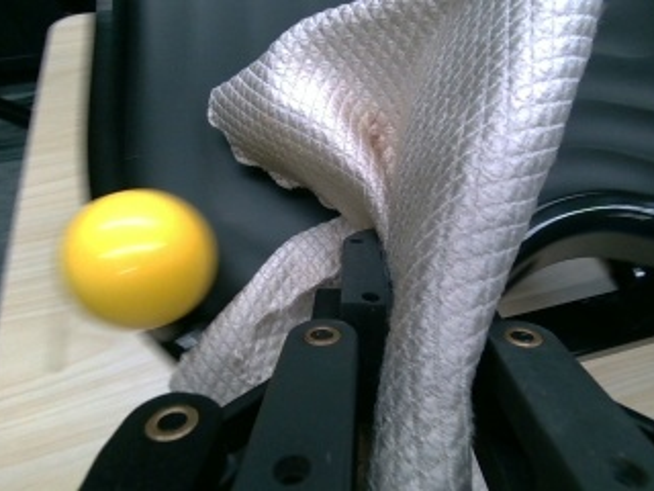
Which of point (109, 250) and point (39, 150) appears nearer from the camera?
point (109, 250)

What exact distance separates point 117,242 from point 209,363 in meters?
0.045

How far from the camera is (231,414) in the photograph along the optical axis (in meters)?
0.068

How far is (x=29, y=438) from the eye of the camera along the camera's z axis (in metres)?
0.212

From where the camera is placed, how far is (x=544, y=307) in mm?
239

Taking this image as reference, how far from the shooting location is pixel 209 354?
0.125 metres

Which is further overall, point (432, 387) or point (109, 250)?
point (109, 250)

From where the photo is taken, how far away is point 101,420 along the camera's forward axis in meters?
0.215

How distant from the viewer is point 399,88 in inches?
4.55

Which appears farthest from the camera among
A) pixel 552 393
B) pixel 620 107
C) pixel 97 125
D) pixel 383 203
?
pixel 620 107

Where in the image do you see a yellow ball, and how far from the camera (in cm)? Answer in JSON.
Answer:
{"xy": [139, 256], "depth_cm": 10.0}

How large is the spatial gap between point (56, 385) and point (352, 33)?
0.217 m

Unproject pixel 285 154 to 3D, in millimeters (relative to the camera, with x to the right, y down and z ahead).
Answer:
(-12, -28, 136)

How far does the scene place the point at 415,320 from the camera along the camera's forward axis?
75 millimetres

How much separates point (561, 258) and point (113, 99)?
6.04 inches

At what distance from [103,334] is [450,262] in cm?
22.2

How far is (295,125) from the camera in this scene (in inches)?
4.97

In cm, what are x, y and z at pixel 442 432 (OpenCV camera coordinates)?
(1.8, 2.9, 6.9)
